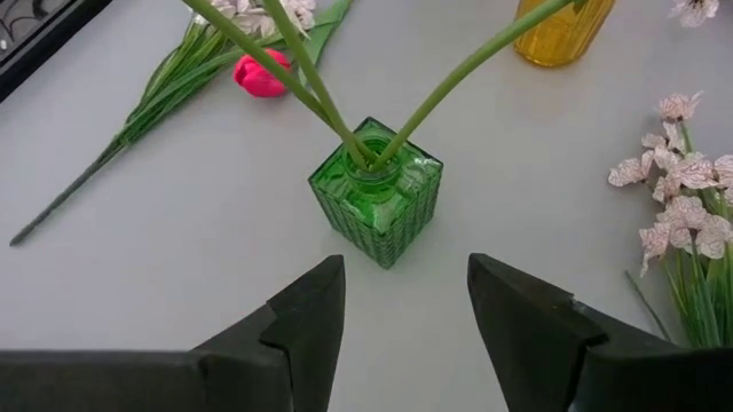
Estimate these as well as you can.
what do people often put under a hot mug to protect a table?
a coaster

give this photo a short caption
gripper facing a vase among flowers

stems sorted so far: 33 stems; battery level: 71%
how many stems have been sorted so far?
33 stems have been sorted so far.

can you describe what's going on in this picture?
a square green glass vase holding a few green stems sits on a pale surface, with two black gripper fingers in front of it. pale pink flowers lie on both sides, along with a bright pink bloom on the left. part of an amber glass container shows at the top.

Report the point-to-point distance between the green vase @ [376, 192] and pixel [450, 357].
4.4 inches

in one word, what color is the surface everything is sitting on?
grey

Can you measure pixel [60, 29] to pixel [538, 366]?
18.0 inches

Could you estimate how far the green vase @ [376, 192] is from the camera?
7.4 inches

